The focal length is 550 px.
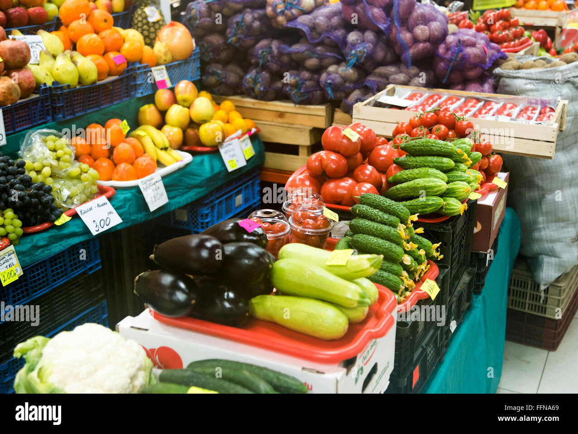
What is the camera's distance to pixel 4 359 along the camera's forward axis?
2.30 m

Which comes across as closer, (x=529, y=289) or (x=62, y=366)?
(x=62, y=366)

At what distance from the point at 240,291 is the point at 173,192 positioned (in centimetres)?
198

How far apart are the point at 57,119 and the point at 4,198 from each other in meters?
0.68

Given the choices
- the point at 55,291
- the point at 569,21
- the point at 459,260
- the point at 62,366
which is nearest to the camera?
the point at 62,366

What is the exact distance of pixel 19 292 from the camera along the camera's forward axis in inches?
93.1

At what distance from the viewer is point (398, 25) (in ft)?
11.3

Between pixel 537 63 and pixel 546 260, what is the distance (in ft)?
3.97

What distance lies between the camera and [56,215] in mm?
2473

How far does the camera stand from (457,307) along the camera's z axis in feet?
6.95

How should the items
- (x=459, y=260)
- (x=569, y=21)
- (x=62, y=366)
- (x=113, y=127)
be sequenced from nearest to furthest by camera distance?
(x=62, y=366)
(x=459, y=260)
(x=113, y=127)
(x=569, y=21)

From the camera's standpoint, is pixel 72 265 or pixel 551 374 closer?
pixel 72 265

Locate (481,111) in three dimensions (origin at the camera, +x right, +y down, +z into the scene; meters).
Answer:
(1.03, -0.57, 2.99)

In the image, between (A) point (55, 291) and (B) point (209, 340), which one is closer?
(B) point (209, 340)

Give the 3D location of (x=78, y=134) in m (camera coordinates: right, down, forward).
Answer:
(-1.14, -0.45, 3.01)

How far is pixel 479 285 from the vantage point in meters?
2.46

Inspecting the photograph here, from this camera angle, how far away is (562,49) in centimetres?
516

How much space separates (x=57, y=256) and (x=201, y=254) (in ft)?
5.10

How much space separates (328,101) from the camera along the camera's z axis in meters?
3.88

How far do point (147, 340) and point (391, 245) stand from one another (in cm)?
71

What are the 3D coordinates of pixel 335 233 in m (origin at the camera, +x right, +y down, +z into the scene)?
(0.16, 0.06, 1.91)

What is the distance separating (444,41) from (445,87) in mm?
301

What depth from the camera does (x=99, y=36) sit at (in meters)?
3.26
